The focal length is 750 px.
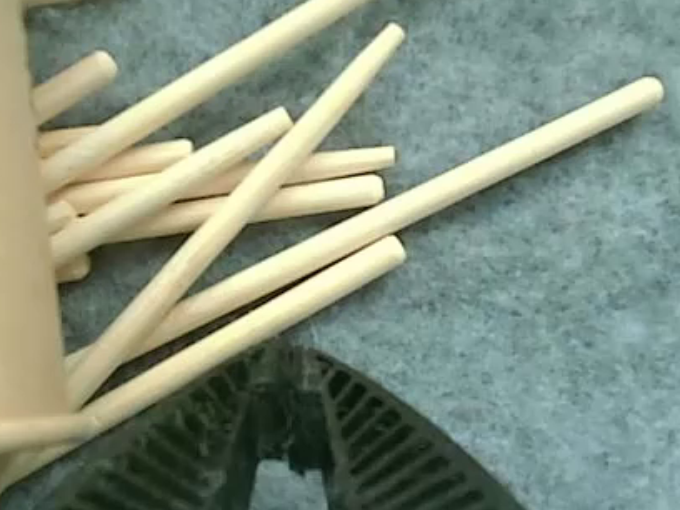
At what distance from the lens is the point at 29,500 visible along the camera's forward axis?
0.136 m

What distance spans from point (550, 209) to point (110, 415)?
8.8 centimetres

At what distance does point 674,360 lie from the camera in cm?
13.9

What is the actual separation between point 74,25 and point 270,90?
0.040 metres

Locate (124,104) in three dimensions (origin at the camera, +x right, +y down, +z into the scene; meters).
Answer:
(-0.041, -0.029, 0.143)

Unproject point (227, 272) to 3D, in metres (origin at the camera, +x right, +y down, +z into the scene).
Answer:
(-0.021, 0.003, 0.139)

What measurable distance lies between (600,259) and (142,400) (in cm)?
8.7

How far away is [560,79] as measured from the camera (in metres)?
0.145

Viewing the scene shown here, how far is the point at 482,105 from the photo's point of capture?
0.144 meters

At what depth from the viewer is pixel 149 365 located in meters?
0.137

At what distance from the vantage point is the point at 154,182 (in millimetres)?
131

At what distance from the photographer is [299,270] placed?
136 mm

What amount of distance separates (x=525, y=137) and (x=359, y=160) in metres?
0.032

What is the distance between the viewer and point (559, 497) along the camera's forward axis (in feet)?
0.447

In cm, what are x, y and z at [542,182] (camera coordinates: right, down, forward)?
(3.9, -1.4, 14.3)

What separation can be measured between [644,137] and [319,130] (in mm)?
63

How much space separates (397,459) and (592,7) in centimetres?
9.9

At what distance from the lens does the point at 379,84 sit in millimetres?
144
